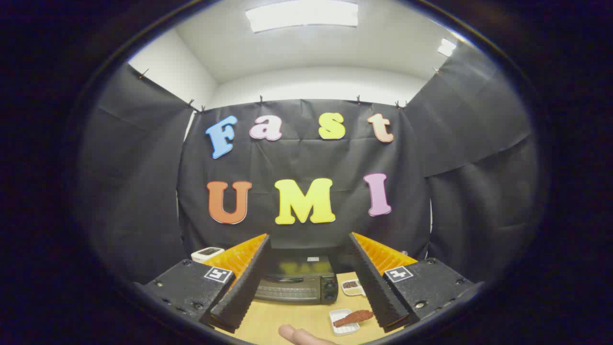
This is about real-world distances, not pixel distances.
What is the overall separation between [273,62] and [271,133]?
5.616ft

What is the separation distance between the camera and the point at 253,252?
0.103 meters

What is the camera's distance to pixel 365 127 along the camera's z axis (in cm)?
105.6

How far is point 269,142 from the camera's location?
1.009m

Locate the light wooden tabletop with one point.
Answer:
(287,321)

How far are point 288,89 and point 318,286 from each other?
2002mm

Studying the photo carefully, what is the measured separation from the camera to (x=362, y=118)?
1091 mm

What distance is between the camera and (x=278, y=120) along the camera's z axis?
3.495ft

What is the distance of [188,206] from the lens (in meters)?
0.781

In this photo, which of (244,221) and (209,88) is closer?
(244,221)

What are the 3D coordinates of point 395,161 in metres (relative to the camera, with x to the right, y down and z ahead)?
(0.579, -0.102, 0.941)

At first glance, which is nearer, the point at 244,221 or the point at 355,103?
the point at 244,221

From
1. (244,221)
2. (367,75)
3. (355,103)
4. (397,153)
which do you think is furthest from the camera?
(367,75)

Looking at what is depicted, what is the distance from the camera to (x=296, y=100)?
3.706 feet

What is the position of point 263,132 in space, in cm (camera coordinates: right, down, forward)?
(-33.8, -35.0, 103.0)

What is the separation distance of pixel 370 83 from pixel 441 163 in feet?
4.950

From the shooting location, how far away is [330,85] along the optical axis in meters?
1.539

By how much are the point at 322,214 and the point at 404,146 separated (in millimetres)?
806
